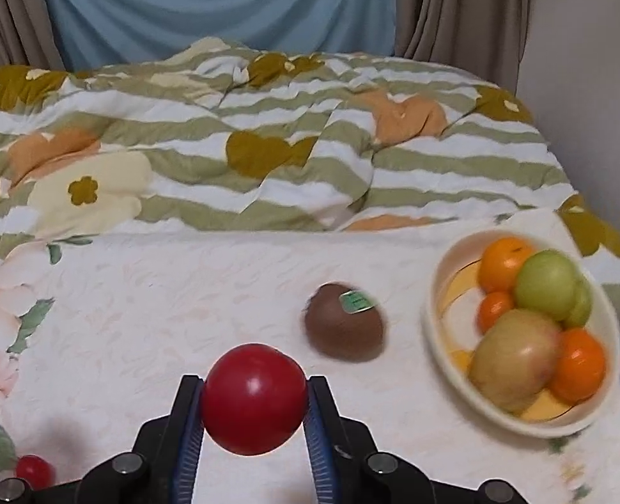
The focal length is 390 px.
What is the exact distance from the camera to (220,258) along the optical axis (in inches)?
14.23

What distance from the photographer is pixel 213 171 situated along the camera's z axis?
28.61 inches

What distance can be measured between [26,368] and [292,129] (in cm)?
71.3

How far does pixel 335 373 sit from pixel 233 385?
0.20m

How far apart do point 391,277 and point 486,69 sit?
1.31m

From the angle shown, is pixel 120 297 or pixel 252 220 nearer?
pixel 120 297

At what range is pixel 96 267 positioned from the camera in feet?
1.16

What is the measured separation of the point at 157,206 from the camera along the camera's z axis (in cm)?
68.0

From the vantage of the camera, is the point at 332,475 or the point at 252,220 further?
the point at 252,220

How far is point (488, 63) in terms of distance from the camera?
1247 millimetres

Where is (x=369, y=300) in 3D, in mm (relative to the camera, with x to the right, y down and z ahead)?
(45, 35, 291)

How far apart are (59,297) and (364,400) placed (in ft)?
0.99

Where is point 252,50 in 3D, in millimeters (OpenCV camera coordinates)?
(-162, -657, 1150)

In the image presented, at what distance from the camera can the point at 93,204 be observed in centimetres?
67.6

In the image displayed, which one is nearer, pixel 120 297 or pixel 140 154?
pixel 120 297

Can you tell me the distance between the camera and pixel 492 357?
234mm

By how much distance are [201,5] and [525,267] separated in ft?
4.70

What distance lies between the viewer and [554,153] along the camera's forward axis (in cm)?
101.5

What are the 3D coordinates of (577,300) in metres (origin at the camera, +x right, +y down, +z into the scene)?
(0.227, 0.033, 0.272)

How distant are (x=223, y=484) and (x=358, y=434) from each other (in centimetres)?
19.4

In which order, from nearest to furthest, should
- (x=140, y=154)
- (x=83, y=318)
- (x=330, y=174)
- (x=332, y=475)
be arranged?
1. (x=332, y=475)
2. (x=83, y=318)
3. (x=330, y=174)
4. (x=140, y=154)

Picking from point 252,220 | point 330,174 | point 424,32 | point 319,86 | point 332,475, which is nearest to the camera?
point 332,475

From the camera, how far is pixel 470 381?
0.25 m
